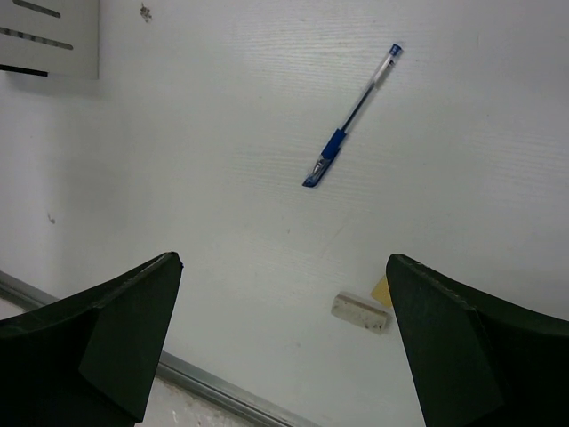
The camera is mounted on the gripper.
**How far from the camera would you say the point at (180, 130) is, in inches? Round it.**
16 in.

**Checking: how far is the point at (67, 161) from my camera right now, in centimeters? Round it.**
51 cm.

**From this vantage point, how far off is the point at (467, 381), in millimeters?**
84 mm.

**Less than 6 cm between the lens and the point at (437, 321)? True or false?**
False.

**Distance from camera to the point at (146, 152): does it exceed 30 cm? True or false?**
True.

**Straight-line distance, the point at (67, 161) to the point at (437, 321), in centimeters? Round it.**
56 cm.

